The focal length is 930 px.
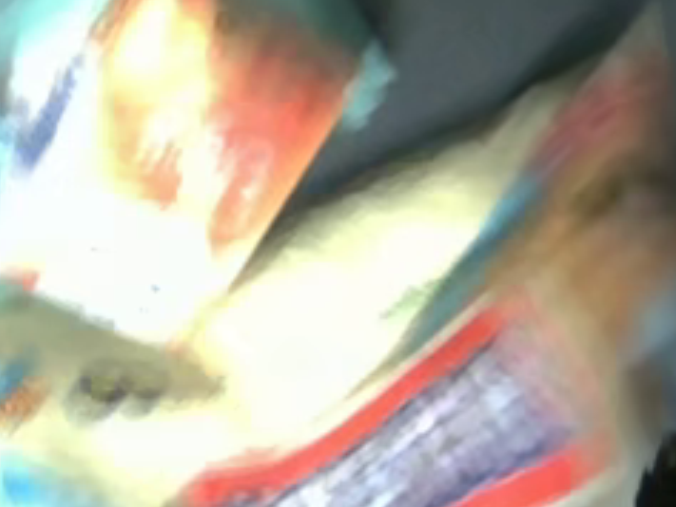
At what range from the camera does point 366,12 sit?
0.24m

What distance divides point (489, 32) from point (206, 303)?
0.11 meters

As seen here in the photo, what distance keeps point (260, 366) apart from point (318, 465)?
27mm

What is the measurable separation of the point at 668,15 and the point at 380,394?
0.14 metres

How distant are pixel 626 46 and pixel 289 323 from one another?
123mm

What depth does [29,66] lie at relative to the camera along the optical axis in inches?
8.02

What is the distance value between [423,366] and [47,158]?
9.6 centimetres

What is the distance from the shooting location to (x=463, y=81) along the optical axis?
25.3cm

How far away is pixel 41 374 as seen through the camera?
0.21 meters

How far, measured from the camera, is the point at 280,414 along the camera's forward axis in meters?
0.21

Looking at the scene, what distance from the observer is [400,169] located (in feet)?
0.82

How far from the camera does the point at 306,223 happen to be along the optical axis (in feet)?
0.76

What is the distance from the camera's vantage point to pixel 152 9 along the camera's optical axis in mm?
207

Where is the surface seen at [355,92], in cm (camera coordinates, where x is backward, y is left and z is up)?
(-24.8, -0.4, 4.3)

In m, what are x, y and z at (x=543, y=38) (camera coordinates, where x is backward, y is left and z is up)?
(-0.254, -0.056, 0.059)

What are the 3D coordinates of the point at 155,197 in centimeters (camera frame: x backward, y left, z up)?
(-21.1, 4.2, 1.3)

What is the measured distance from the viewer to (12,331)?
0.21m
